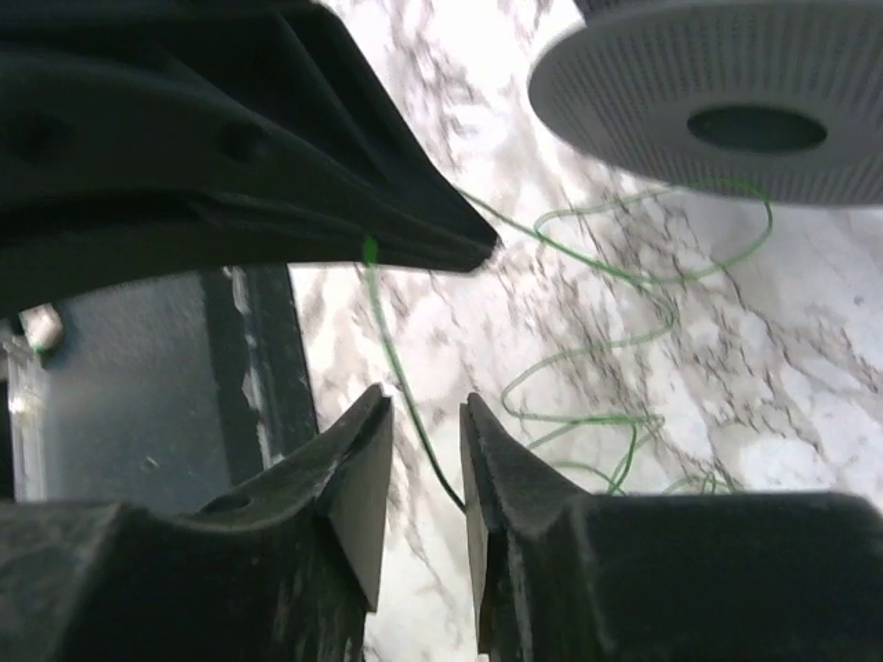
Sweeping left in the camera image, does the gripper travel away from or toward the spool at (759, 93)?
away from

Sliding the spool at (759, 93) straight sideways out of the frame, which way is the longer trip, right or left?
left

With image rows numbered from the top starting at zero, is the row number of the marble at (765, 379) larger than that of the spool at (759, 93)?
yes

